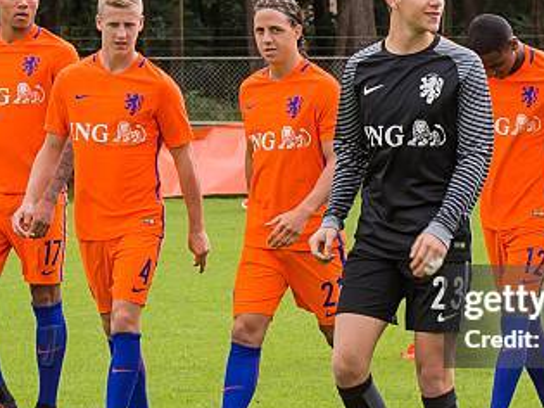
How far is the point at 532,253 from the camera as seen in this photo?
1967 cm

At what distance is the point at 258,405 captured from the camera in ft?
73.3

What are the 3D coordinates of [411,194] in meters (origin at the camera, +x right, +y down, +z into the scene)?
(0.52, -0.04, 14.56)

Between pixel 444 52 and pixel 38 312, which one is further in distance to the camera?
pixel 38 312

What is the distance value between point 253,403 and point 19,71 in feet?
9.90

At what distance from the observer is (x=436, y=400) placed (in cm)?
1448

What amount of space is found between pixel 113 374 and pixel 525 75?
2767 mm

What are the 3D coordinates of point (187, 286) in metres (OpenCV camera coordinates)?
(-0.81, 0.79, 37.49)

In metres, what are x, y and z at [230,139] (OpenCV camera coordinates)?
(-0.68, -1.06, 64.09)

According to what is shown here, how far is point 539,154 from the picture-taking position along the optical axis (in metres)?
19.7

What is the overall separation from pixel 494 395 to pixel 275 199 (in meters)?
1.69

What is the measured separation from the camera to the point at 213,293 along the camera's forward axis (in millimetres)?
36081

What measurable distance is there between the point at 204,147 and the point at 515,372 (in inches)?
1769

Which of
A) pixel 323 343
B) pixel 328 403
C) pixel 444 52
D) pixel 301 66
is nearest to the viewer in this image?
pixel 444 52

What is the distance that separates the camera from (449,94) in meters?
14.3

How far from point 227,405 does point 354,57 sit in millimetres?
3584

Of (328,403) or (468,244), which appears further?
(328,403)

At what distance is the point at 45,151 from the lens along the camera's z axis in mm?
19025

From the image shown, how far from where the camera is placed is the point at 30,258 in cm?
2019

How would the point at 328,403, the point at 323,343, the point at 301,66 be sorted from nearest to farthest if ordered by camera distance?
the point at 301,66 < the point at 328,403 < the point at 323,343

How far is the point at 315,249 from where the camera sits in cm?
1448

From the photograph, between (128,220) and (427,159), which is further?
(128,220)

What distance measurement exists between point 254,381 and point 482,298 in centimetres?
139
